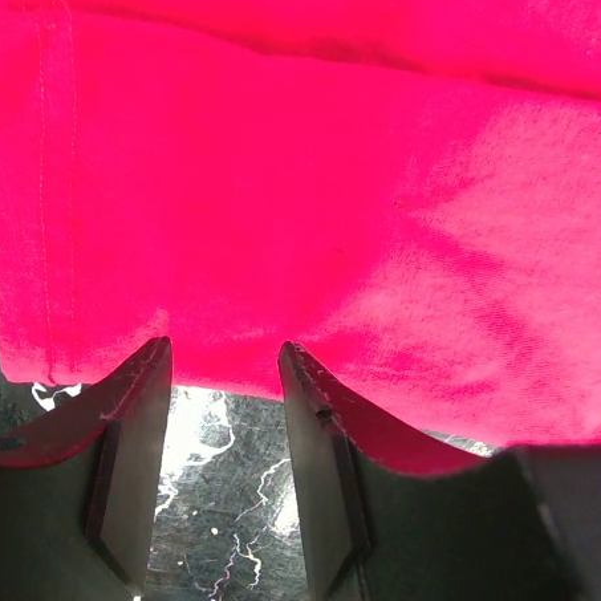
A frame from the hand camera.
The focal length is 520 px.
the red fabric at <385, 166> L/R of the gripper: right
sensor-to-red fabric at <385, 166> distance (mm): 132
